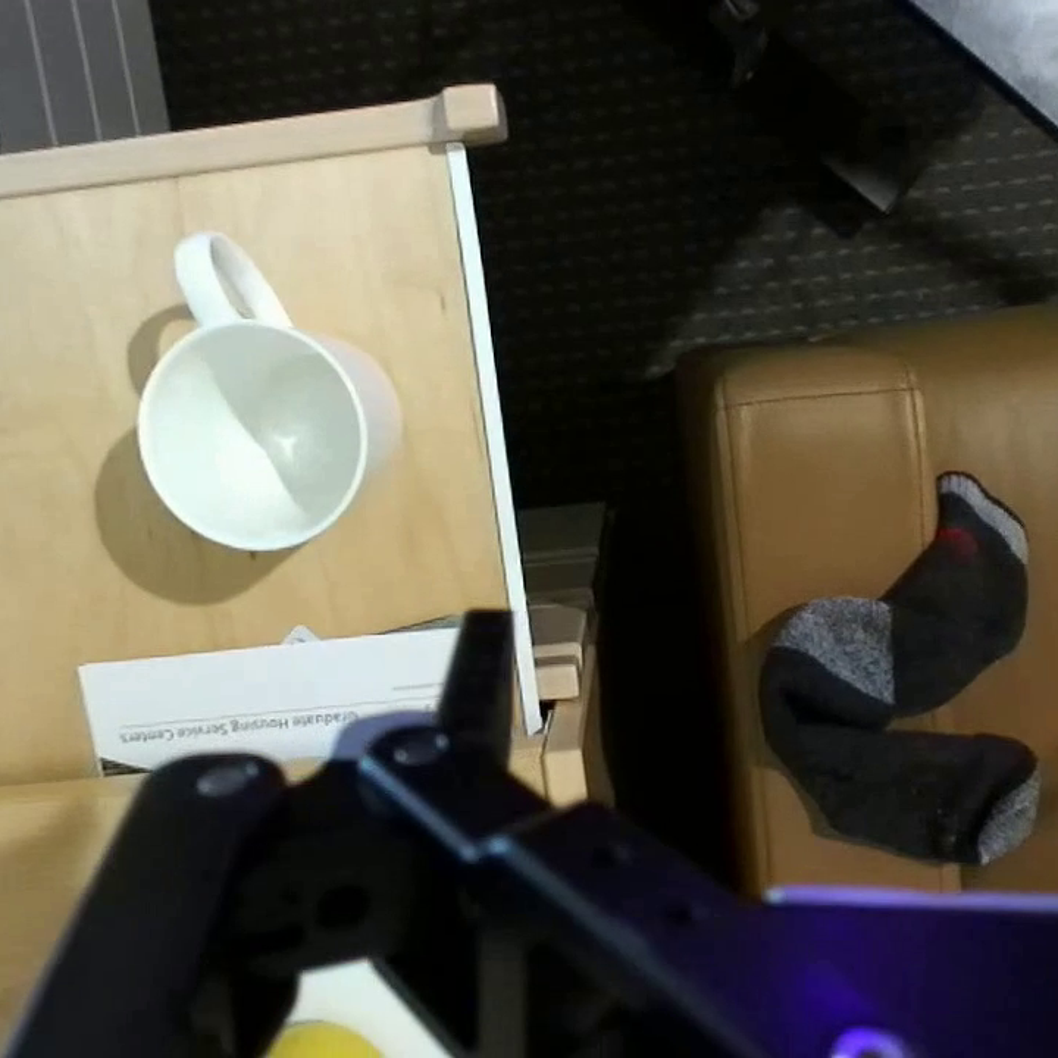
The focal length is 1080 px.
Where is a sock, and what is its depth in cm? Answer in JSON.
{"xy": [872, 659], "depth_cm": 53.4}
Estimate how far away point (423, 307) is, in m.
0.524
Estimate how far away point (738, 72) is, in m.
1.140
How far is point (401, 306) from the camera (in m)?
0.524
